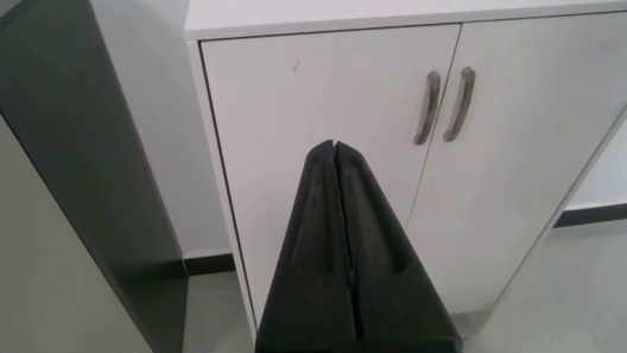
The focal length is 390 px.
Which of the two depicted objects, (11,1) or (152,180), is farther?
(152,180)

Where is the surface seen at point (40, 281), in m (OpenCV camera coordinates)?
(-0.392, 0.150, 0.537)

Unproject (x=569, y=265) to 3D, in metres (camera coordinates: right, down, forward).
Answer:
(0.679, 0.237, 1.036)

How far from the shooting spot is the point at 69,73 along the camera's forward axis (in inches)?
19.33

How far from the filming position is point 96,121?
56.0 centimetres

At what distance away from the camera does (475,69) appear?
42.4 centimetres

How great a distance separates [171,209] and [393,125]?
606 millimetres

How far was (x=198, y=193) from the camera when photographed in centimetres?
84.9

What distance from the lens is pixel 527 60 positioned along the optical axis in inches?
16.80

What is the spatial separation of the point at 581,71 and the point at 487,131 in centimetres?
12.0

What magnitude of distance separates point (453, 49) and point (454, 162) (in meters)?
0.167

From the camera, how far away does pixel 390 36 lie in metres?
0.379

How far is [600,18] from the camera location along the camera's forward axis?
40.8 centimetres

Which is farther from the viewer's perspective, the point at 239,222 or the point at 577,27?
the point at 239,222

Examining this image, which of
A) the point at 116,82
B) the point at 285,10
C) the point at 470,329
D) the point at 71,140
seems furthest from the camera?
the point at 470,329

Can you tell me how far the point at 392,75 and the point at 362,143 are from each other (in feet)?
0.291

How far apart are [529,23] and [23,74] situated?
1.745 ft

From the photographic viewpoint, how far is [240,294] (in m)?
0.990

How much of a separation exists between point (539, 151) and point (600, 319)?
684mm

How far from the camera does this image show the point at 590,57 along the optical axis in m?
0.439

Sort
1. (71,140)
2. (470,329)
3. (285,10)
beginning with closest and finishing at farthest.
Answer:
(285,10) → (71,140) → (470,329)

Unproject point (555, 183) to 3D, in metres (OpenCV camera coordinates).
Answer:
(0.362, 0.011, 0.584)

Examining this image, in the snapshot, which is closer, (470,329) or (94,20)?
(94,20)
